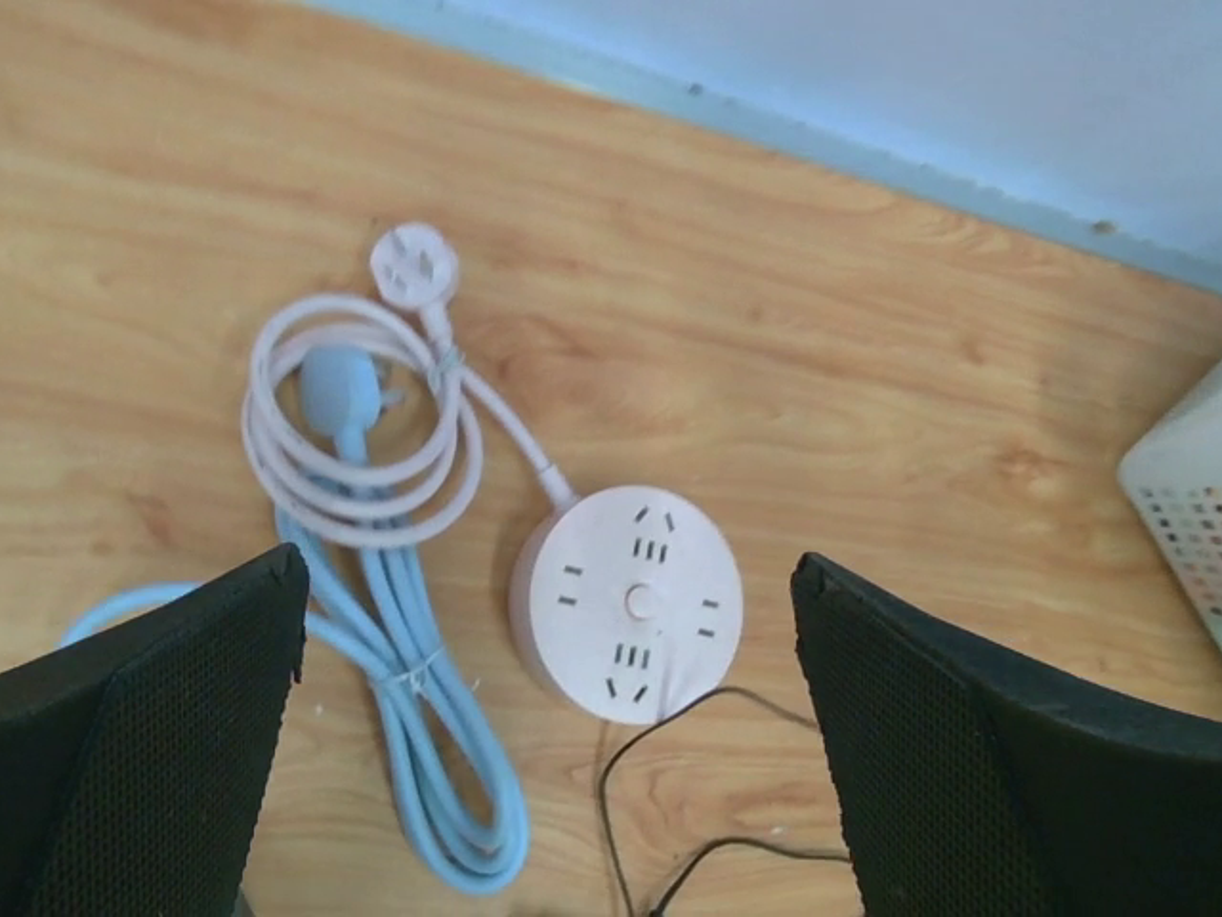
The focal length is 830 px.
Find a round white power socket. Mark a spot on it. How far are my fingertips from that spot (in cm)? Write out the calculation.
Where the fingertips would meet: pixel (545, 569), depth: about 14.9 cm
Round white power socket: pixel (627, 583), depth: about 34.9 cm
Forward = object depth - fingertip depth = 34.9 - 14.9 = 20.0 cm
Right of the fingertips: about 3.4 cm
Down from the fingertips: about 3.1 cm
Distance = sqrt(forward^2 + right^2 + down^2) = sqrt(20.0^2 + 3.4^2 + 3.1^2) = 20.5 cm
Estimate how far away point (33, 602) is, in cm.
29.8
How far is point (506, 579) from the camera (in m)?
0.362
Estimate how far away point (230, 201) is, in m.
0.347
